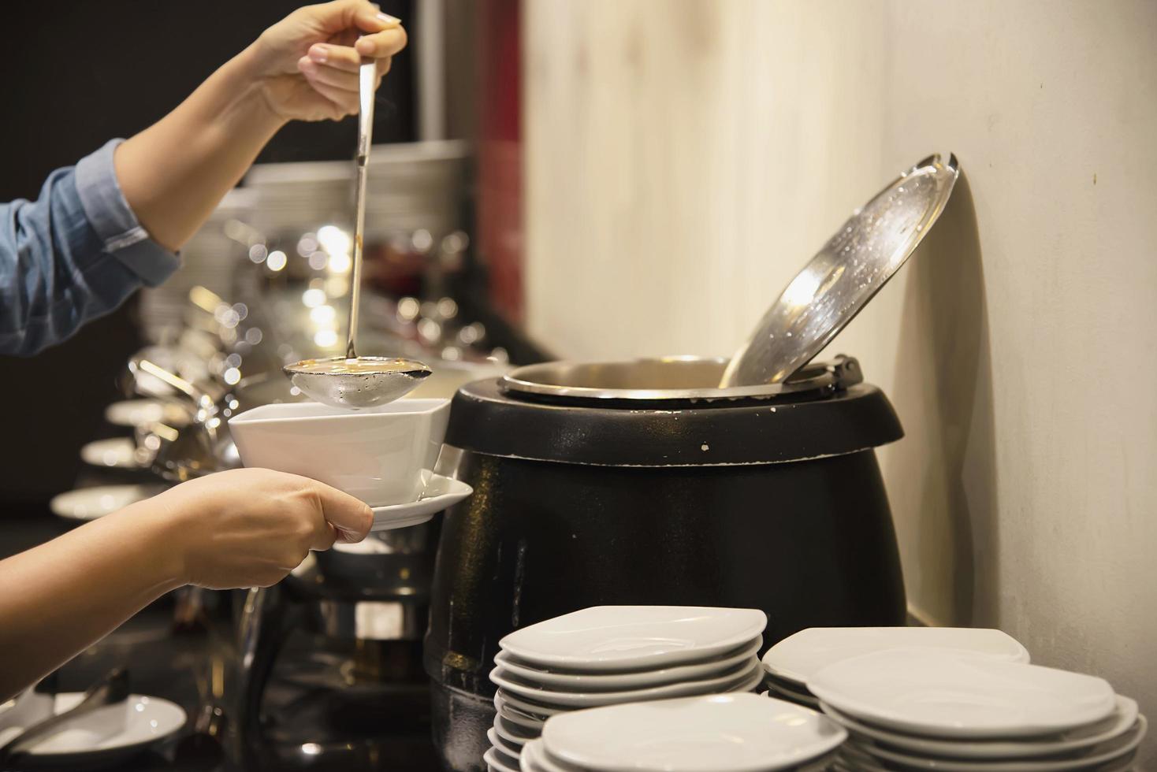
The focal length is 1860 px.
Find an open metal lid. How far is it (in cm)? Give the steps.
Position in the image: (845, 275)
Edges: (734, 386), (954, 155)
Span in pixels = √((954 - 734)² + (386 - 155)²) = 319 px
True span ≈ 23.5 cm
Depth = focal length × true span / span in pixels = 1860 × 23.5 / 319 = 137.0 cm
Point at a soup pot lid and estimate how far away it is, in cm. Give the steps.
Position in the image: (675, 423)
Edges: (449, 427), (897, 420)
Span in pixels = √((897 - 449)² + (427 - 420)²) = 448 px
True span ≈ 30.0 cm
Depth = focal length × true span / span in pixels = 1860 × 30.0 / 448 = 124.6 cm
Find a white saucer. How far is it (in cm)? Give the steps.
Position in the image: (961, 695)
Edges: (808, 683), (1115, 707)
Span in pixels = √((1115 - 808)² + (707 - 683)²) = 308 px
True span ≈ 17.3 cm
Depth = focal length × true span / span in pixels = 1860 × 17.3 / 308 = 104.5 cm
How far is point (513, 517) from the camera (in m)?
1.265
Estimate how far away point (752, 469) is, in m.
1.229
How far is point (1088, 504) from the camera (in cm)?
120.8
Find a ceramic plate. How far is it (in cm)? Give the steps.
Position in the image: (998, 745)
Edges: (820, 709), (1135, 722)
Span in pixels = √((1135 - 820)² + (722 - 709)²) = 315 px
True span ≈ 17.1 cm
Depth = focal length × true span / span in pixels = 1860 × 17.1 / 315 = 101.0 cm
